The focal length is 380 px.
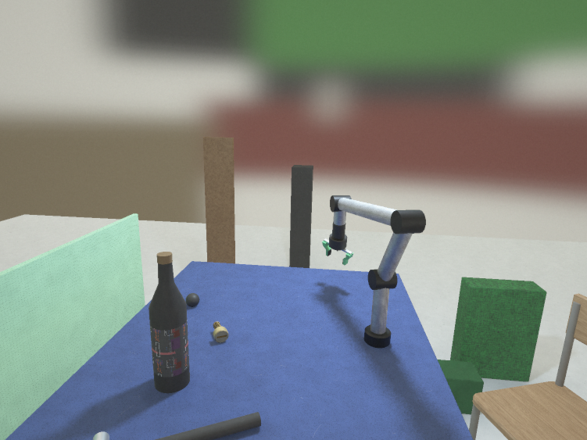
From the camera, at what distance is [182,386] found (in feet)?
2.664

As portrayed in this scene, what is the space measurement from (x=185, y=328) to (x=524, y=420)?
1.269 meters

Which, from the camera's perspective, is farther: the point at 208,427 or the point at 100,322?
the point at 100,322

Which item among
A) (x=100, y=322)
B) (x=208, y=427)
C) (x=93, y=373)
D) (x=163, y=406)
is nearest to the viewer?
(x=208, y=427)

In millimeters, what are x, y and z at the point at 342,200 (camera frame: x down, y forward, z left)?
(-59, 1158, -151)

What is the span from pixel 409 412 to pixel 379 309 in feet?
0.852

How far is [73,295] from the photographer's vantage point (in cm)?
118.2

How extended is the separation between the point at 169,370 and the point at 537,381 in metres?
2.355

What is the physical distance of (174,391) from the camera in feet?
2.634

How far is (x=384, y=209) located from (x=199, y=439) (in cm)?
62.4

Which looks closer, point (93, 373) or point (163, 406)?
point (163, 406)

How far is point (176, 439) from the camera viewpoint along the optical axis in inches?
25.77

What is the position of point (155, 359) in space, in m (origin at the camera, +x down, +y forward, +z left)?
(0.295, 0.787, 0.289)

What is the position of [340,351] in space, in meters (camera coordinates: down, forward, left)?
(0.338, 0.968, -0.120)

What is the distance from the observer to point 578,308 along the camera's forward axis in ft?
4.720

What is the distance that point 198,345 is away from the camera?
974mm

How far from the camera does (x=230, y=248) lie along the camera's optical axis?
2892mm

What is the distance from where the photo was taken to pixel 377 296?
967 mm

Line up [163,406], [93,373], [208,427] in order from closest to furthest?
1. [208,427]
2. [163,406]
3. [93,373]

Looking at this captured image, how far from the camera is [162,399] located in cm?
78.1

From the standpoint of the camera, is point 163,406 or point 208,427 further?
point 163,406

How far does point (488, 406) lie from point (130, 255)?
4.885ft

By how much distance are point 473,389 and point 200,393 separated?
1681 millimetres
